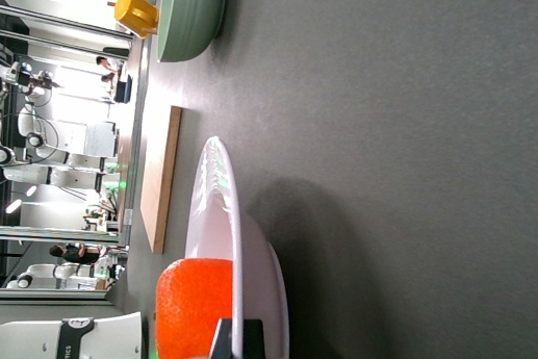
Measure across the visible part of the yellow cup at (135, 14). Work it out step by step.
Physical span ≈ 6.7 cm
Edge pixels: (127, 27), (145, 1)
Span in pixels = √((145 - 127)² + (27 - 1)²) = 32 px
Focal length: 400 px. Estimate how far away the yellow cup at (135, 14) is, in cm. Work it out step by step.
Distance = focal length × physical span / span in pixels = 400 × 6.7 / 32 = 83.8 cm
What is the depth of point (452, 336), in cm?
12.0
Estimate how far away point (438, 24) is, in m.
0.137
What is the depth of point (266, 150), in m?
0.272
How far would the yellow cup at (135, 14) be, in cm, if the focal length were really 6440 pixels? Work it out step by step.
Distance = focal length × physical span / span in pixels = 6440 × 6.7 / 32 = 1348.4 cm
